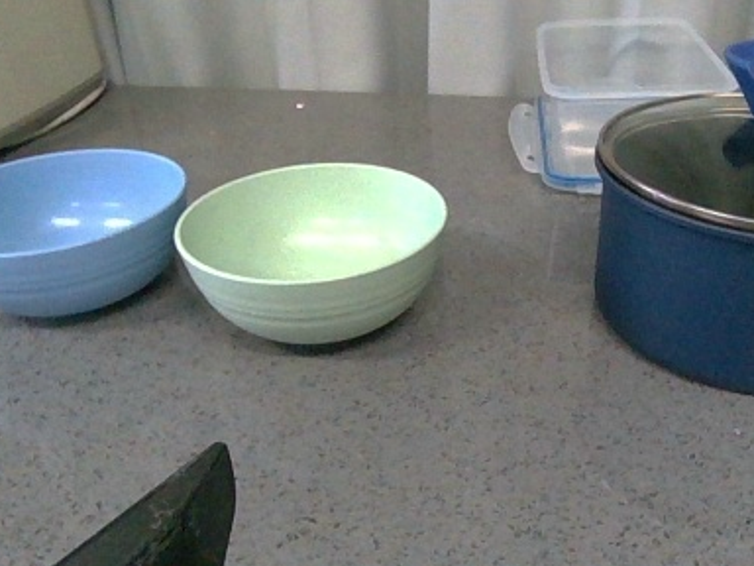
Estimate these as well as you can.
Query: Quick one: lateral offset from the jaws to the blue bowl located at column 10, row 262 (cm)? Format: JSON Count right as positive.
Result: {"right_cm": -22.1}
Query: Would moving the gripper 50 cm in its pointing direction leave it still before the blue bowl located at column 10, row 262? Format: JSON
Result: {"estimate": false}
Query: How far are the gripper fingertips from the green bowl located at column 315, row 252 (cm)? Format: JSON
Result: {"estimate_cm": 35.5}
